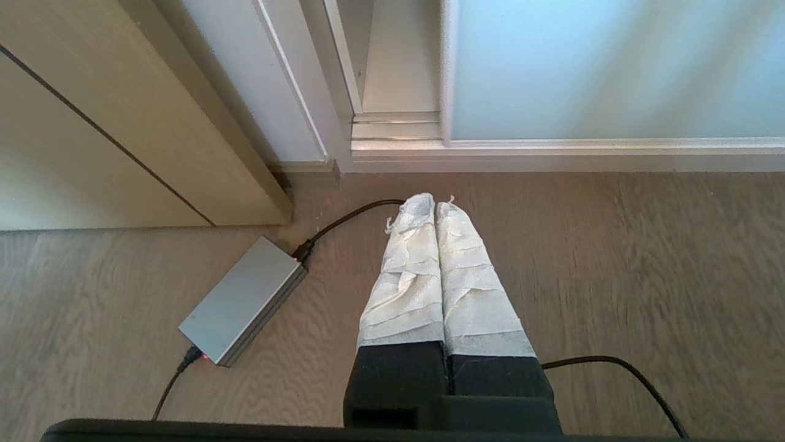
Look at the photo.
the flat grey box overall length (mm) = 207
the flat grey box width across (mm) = 110
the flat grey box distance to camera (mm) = 677
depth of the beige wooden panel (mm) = 491
